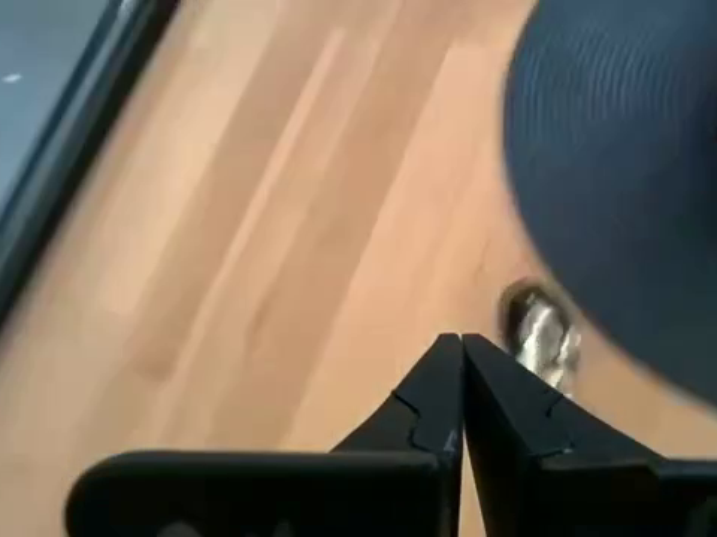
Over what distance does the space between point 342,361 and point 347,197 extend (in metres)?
0.110

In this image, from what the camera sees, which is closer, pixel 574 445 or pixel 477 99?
pixel 574 445

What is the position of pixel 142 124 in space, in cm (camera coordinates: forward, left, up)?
(39.6, 16.9, 11.3)

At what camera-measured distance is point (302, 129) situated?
355 mm

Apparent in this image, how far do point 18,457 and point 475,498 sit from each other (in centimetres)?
31.5

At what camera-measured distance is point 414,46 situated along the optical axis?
34.5 cm

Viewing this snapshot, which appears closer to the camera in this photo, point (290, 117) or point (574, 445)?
point (574, 445)

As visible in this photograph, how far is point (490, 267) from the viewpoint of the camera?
29.3 centimetres

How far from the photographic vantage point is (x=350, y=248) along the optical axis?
322 mm

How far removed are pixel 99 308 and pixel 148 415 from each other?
0.090 m

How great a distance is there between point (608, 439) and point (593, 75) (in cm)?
30.7

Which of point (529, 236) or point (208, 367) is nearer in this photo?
point (529, 236)

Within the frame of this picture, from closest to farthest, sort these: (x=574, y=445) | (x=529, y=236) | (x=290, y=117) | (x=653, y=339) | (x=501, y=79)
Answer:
1. (x=574, y=445)
2. (x=653, y=339)
3. (x=529, y=236)
4. (x=501, y=79)
5. (x=290, y=117)

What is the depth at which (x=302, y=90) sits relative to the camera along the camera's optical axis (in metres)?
0.363

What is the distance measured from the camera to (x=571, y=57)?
30.8cm

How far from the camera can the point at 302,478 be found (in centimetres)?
3.5

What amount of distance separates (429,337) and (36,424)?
0.285 metres

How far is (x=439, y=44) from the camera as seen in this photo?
341mm

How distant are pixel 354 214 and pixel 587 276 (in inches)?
6.00

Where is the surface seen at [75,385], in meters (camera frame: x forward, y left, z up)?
(0.356, 0.198, -0.083)

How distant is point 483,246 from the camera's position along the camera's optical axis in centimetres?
29.7

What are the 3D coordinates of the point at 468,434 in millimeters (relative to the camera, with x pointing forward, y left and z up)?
(87, -20, -30)

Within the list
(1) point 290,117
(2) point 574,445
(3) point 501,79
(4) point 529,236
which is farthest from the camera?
(1) point 290,117
